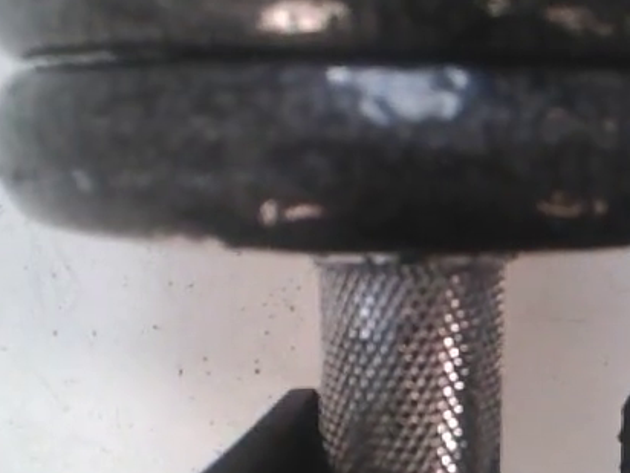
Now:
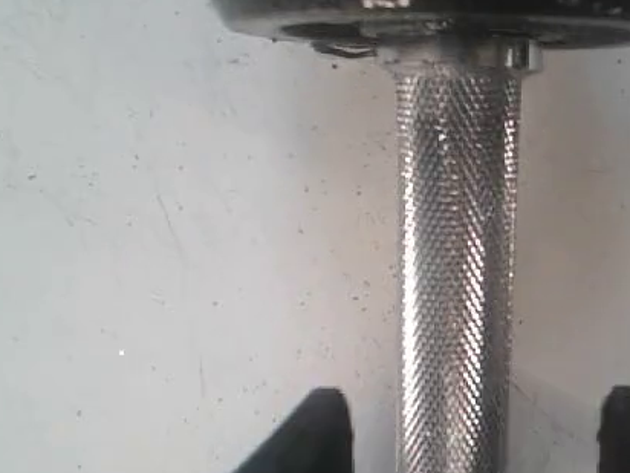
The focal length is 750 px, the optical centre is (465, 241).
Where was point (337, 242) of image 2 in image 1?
[226, 430]
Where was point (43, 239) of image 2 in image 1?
out of view
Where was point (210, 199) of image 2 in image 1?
[36, 384]
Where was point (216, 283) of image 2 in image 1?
out of view
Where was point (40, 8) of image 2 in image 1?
out of view
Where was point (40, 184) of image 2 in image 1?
out of view
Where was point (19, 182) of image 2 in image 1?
out of view
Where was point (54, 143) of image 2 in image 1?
out of view
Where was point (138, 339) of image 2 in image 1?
out of view
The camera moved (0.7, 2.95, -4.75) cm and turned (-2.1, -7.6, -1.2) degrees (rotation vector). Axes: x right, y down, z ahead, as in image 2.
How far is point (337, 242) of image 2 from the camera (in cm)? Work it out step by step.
In image 1: (226, 430)
Lens distortion: small
With the camera's turn undone = (226, 430) rotated by (2.1, 7.6, 1.2) degrees = (330, 392)
Shift in y = 392 - 242 = 150 px
Pixels from centre = 392 - 241 = 151 px
Depth = (focal length × move down - pixels from centre × move ahead) / shift = (750 × 2.95 - 151 × (-4.75)) / 150 = (2212.5 - (-717.25)) / 150 = 2929.75 / 150 = 19.5 cm
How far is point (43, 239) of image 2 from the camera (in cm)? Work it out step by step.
In image 1: out of view, so can't triangulate
Estimated depth ≈ 19.1 cm
